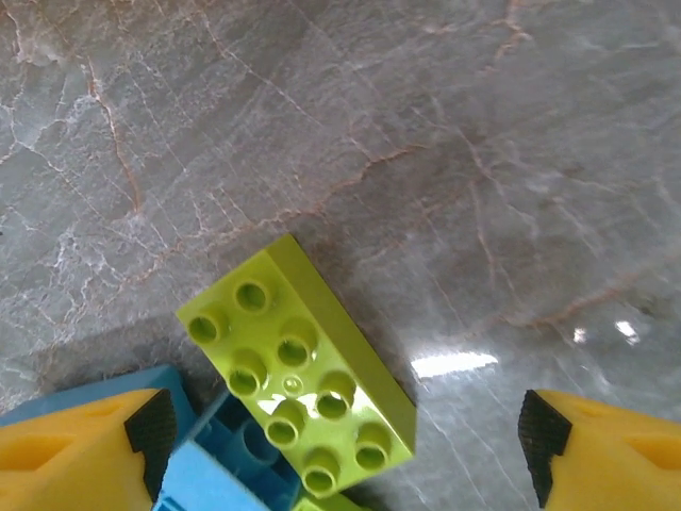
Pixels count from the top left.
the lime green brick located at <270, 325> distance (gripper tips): 2.6 centimetres
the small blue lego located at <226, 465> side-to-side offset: 3.1 centimetres left
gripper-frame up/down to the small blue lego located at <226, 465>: 2.3 centimetres down
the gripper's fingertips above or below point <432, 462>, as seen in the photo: above
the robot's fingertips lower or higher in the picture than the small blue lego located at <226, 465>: higher
